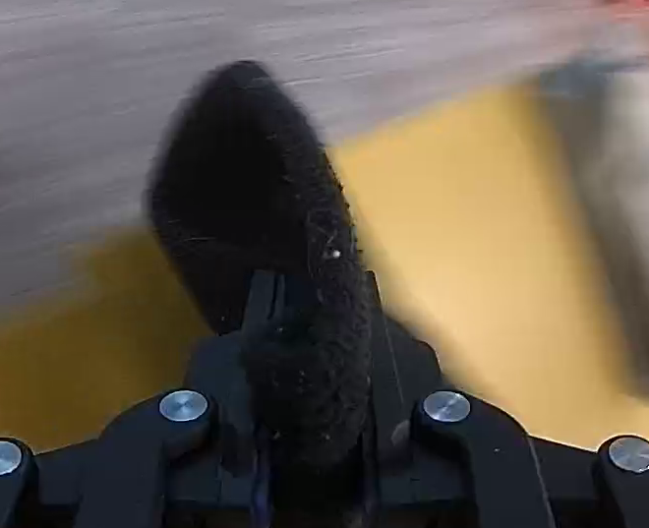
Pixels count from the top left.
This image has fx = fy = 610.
(1) What's the distance to pixel (314, 46) from the camera position? A rough figure will do.
Solution: About 141 cm.
(2) Pixel (324, 441) — depth? A rough figure will do.
Solution: About 8 cm.
(3) Is pixel (322, 308) out past 5.5 cm from the camera? Write 1 for yes and 0 for no.
Solution: 1
(4) How far back from the lens is pixel (427, 513)? A rough figure will do.
Solution: About 7 cm.
(5) Is pixel (633, 122) at less than 30 cm from the camera? Write 1 for yes and 0 for no.
Solution: 0
(6) How far from the camera would you say pixel (512, 11) is? A rough figure will do.
Solution: About 239 cm.
